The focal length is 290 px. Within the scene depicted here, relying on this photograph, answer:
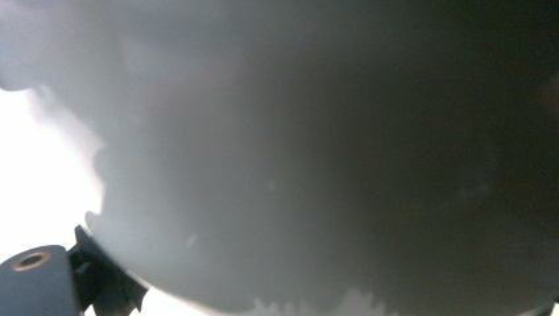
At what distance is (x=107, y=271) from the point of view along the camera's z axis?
0.077m

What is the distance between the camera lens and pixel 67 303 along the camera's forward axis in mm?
59
